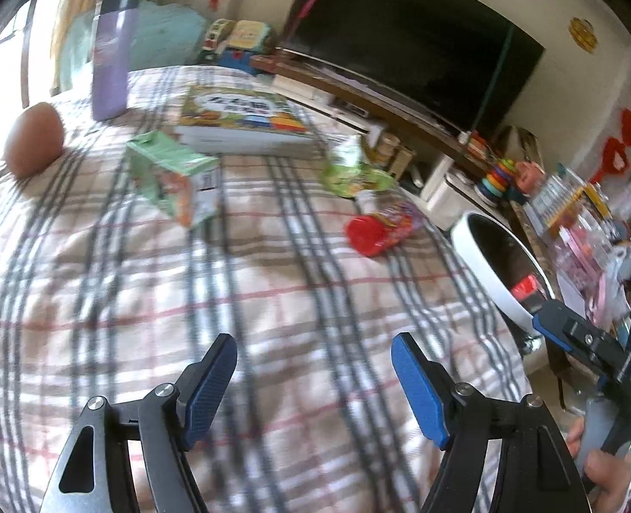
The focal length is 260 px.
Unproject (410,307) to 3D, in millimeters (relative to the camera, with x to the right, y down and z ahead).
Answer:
(78, 41, 205)

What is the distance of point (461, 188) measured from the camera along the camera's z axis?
3.459 ft

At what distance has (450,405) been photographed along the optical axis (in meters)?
0.065

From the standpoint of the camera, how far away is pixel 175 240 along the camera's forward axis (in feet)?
0.564

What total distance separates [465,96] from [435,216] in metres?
0.625

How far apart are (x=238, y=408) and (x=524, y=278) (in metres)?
0.453

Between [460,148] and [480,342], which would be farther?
[460,148]

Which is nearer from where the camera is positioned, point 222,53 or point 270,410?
point 270,410

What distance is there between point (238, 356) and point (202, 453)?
58 mm

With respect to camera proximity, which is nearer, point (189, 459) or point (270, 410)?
point (189, 459)

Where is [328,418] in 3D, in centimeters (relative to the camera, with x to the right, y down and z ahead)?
(0.7, 9.0, 12.9)

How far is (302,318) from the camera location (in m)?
0.163

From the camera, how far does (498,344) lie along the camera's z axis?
20.4 cm

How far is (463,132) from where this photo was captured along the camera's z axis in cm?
104.5

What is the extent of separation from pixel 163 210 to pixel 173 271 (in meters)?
0.060

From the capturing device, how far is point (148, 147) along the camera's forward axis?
6.34 inches

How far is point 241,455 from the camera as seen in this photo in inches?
3.99

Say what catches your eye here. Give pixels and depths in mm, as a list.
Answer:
- plaid bedcover [268, 300]: 163 mm
- green carton [174, 181]: 156 mm
- book [242, 119]: 276 mm
